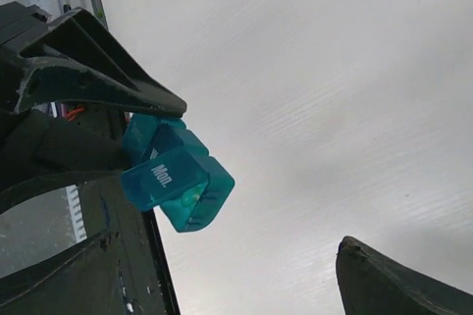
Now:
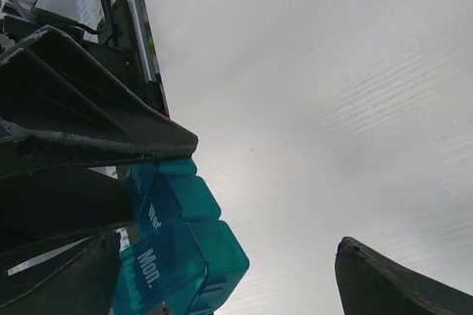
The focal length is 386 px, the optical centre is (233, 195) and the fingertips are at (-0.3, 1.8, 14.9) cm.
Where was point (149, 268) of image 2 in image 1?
[162, 175]
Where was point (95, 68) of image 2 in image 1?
[115, 42]
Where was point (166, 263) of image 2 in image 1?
[176, 172]
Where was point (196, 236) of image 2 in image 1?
[196, 158]
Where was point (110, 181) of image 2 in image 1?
[109, 142]
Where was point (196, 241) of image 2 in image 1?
[197, 161]
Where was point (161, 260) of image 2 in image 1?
[171, 170]
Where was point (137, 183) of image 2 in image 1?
[138, 136]
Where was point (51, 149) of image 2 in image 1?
[96, 86]
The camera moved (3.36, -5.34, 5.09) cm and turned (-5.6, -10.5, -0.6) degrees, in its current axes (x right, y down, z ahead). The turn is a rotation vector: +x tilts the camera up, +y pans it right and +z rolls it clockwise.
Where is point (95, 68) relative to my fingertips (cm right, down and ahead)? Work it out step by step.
Match in image 1: (115, 42)
Lens distortion: small
With the camera's turn undone = (115, 42) rotated by (5.6, 10.5, 0.6) degrees = (187, 2)
Disparity in x = 187 − 95 = 92 px
Pixels from centre = 187 − 233 = -46 px
Depth = (focal length × move right − pixels from centre × move ahead) ÷ disparity = (386 × 3.36 − (-46) × 5.09) ÷ 92 = (1296.96 − (-234.14)) ÷ 92 = 1531.1 ÷ 92 = 16.6 cm
Right of the camera = (x − centre x) × depth ÷ focal length = (95 − 233) × 16.6 ÷ 386 = -5.9 cm
Down from the camera = (y − centre y) × depth ÷ focal length = (68 − 195) × 16.6 ÷ 386 = -5.5 cm
From the fingertips = (right, down, depth) − fingertips = (-5.9, -5.5, 16.6) − (-0.3, 1.8, 14.9) = (-5.6, -7.3, 1.7) cm
Between the fingers? no
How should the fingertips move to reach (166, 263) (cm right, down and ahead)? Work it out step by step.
Match in image 1: (176, 172)
Lens distortion: small
With the camera's turn undone = (176, 172) rotated by (5.6, 10.5, 0.6) degrees = (247, 134)
Disparity in y = 134 − 263 = -129 px
Pixels from centre = 134 − 195 = -61 px
Depth = (focal length × move down − pixels from centre × move ahead) ÷ disparity = (386 × (-5.34) − (-61) × 5.09) ÷ (-129) = (-2061.24 − (-310.49)) ÷ (-129) = -1750.75 ÷ (-129) = 13.6 cm
Right of the camera = (x − centre x) × depth ÷ focal length = (166 − 233) × 13.6 ÷ 386 = -2.4 cm
Down from the camera = (y − centre y) × depth ÷ focal length = (263 − 195) × 13.6 ÷ 386 = 2.4 cm
From the fingertips = (right, down, depth) − fingertips = (-2.4, 2.4, 13.6) − (-0.3, 1.8, 14.9) = (-2.1, 0.6, -1.3) cm
Between the fingers? maybe
